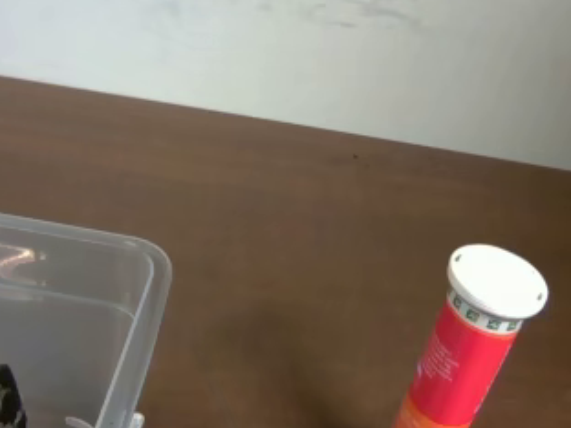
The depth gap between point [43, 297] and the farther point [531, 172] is 387 millimeters.
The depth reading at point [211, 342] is 345 millimeters.
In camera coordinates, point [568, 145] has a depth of 660 millimeters.
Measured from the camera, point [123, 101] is 601 millimeters away.
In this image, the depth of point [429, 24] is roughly 582 millimeters.
